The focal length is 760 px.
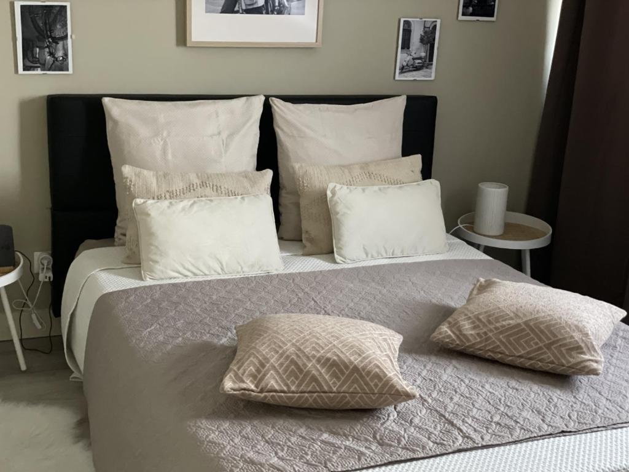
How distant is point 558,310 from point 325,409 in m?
0.72

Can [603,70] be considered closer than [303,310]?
No

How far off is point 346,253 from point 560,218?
1.18 meters

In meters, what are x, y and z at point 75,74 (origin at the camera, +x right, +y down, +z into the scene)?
(-0.89, -0.61, 2.84)

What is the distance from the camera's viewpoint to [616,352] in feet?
6.92

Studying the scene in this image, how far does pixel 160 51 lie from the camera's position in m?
2.92

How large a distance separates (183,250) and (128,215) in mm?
345

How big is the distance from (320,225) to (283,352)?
110 centimetres

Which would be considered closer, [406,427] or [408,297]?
[406,427]

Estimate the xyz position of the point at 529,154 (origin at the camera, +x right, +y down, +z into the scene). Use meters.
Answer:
(1.03, -0.39, 3.63)

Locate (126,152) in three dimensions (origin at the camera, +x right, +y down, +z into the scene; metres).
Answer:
(-0.68, -0.30, 2.75)

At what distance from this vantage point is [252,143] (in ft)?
9.62

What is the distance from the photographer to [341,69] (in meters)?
3.21

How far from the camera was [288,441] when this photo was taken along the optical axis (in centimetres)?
165

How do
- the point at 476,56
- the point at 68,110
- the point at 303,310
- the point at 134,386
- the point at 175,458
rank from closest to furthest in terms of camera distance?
the point at 175,458, the point at 134,386, the point at 303,310, the point at 68,110, the point at 476,56

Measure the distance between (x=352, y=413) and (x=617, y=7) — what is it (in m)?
2.17

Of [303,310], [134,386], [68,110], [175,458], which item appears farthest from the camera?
[68,110]

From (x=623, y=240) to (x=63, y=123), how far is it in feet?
7.34

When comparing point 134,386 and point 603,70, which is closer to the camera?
point 134,386

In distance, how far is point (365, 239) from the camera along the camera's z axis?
109 inches

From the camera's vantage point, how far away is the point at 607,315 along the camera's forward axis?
215 centimetres

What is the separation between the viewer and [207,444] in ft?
5.37

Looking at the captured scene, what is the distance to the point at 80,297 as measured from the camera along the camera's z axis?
2596mm
